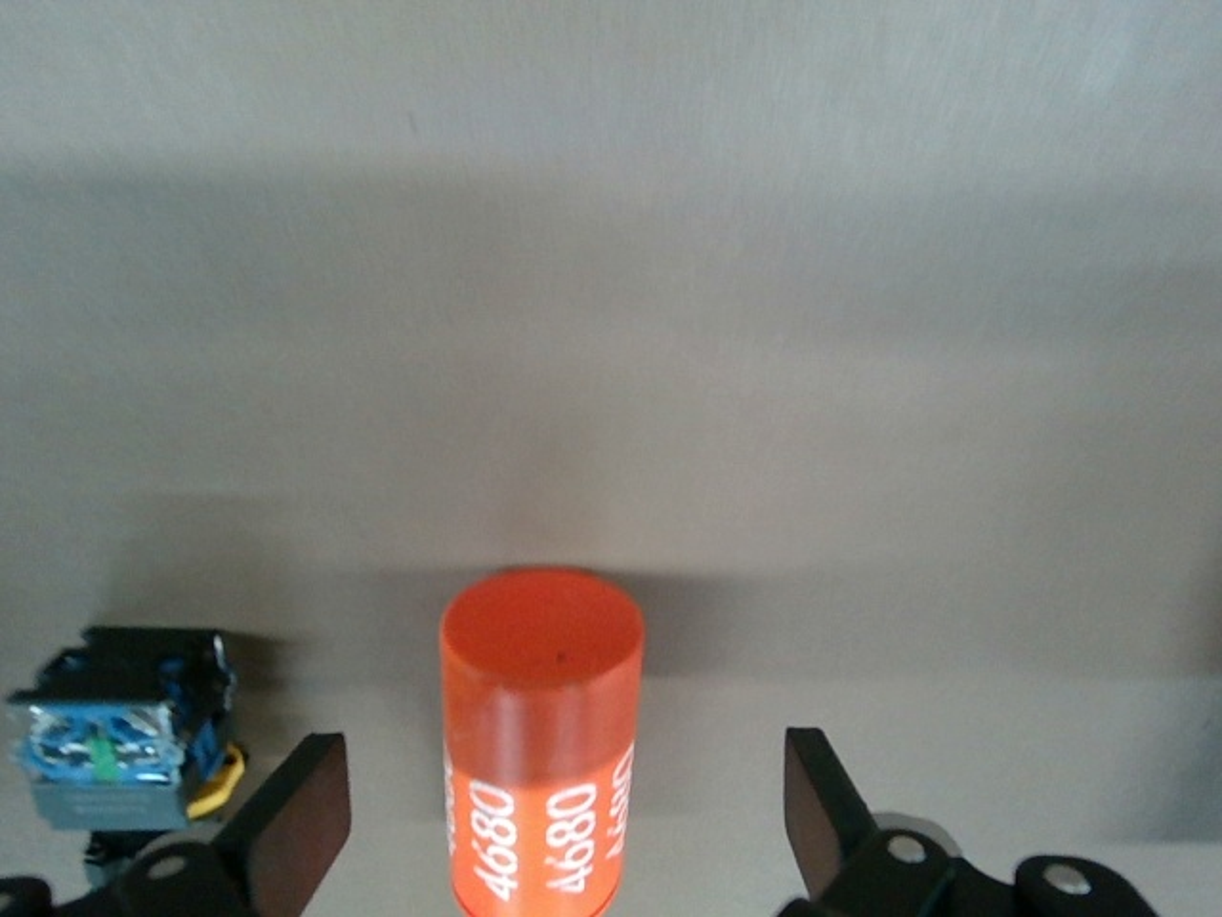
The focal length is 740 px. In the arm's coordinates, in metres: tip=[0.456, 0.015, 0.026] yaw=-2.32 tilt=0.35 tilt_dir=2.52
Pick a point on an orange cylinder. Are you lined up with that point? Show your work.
Orange cylinder: pixel (541, 644)
Where the gripper would land: (570, 746)
Offset right in the picture ≈ -0.006 m
Offset up in the picture ≈ 0.024 m
Picture right, in the arm's axes = (cos(yaw), sin(yaw)) = (cos(-2.32), sin(-2.32)) = (-0.681, -0.732)
Picture up, in the arm's axes = (-sin(yaw), cos(yaw)) = (0.732, -0.681)
Move = offset right * picture right + offset up * picture up = -0.006 * (-0.681, -0.732) + 0.024 * (0.732, -0.681) = (0.022, -0.012) m
Goal = tip + move = (0.456, 0.015) + (0.022, -0.012) = (0.478, 0.003) m
Distance to move = sqrt(0.022^2 + (-0.012)^2) = 0.025 m
Lined up (within 0.02 m)? 0.025 >= 0.02, so no
